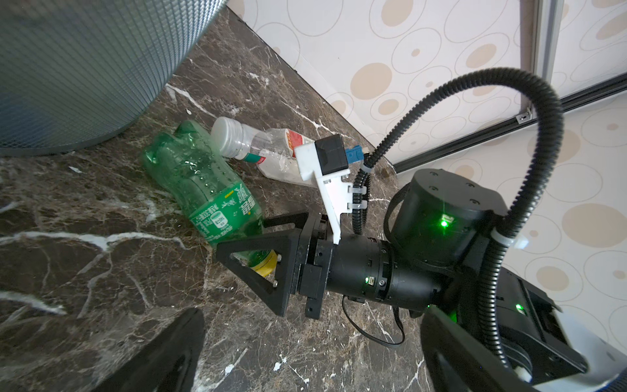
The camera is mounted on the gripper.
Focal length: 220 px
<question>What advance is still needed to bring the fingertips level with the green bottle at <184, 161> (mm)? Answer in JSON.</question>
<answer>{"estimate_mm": 114}</answer>
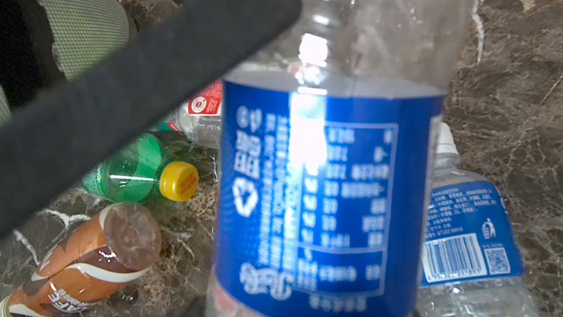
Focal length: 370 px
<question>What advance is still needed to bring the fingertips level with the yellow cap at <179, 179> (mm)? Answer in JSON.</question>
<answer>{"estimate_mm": 177}</answer>
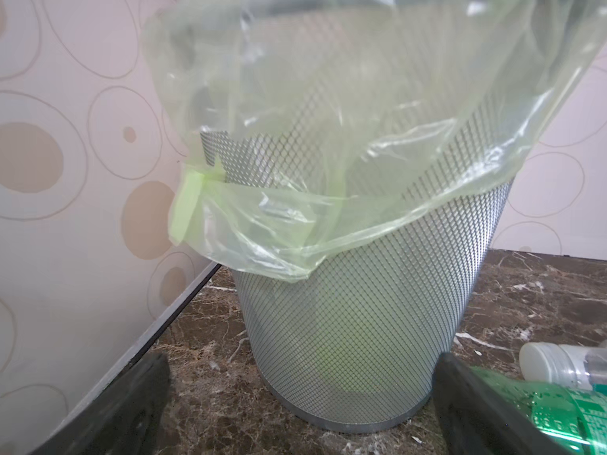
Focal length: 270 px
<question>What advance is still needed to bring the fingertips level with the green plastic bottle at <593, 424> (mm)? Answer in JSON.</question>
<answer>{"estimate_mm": 34}</answer>
